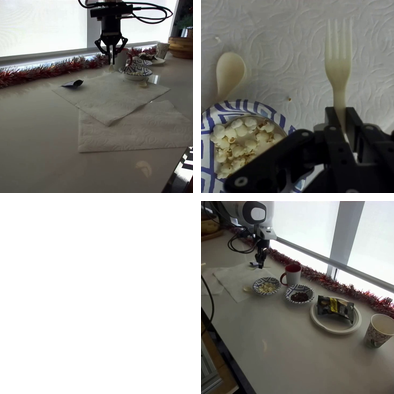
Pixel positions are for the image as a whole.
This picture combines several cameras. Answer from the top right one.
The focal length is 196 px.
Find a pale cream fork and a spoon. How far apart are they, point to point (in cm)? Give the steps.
Pale cream fork: at (338, 66), depth ≈ 17.5 cm
Spoon: at (230, 69), depth ≈ 23.6 cm
Difference in the image plane ≈ 12.1 cm
Depth difference = 23.6 − 17.5 = 6.1 cm
Straight-line distance = √(difference in the image plane² + depth difference²) = √(12.1² + 6.1²) = 13.6 cm
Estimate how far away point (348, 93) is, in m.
0.231
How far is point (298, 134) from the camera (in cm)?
11.9
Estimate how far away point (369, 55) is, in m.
0.220
